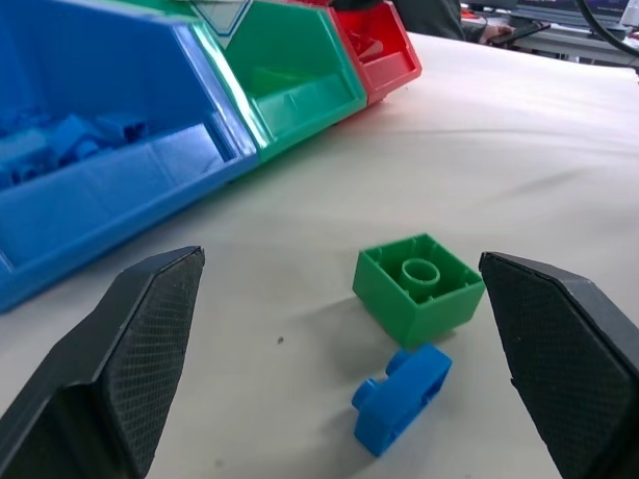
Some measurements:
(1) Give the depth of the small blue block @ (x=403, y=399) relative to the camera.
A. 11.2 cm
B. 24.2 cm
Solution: A.
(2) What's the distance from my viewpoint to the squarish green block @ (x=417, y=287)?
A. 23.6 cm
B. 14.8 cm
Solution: B.
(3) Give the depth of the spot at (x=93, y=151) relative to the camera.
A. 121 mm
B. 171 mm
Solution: B.
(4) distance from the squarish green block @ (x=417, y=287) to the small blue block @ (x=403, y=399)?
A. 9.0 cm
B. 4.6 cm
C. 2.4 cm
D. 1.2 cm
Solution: B.
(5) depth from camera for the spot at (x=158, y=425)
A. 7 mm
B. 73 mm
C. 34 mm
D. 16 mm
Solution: B.
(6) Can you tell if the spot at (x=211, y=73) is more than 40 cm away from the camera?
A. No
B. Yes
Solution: A.
